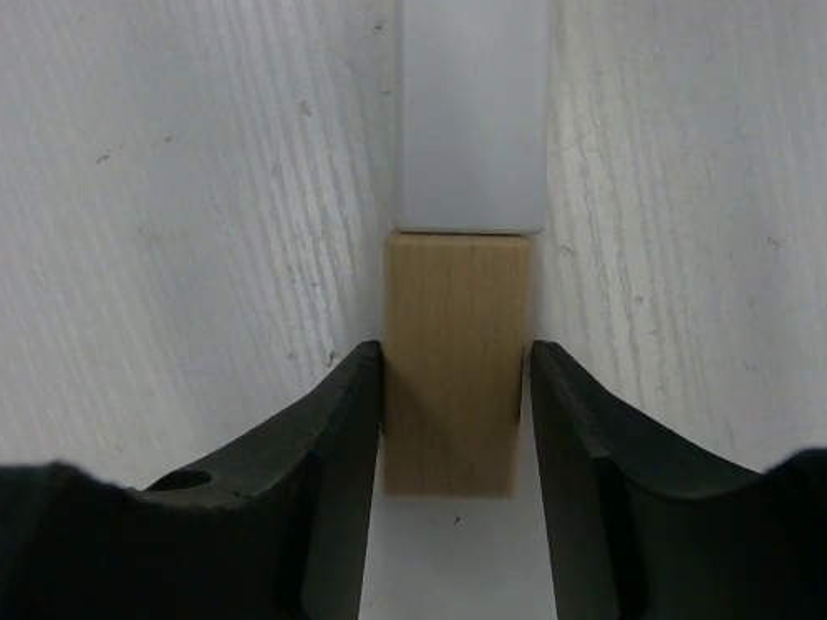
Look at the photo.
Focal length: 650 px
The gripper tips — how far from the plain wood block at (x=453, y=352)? The gap from the gripper tips to the plain wood block at (x=453, y=352) is around 1.3 cm.
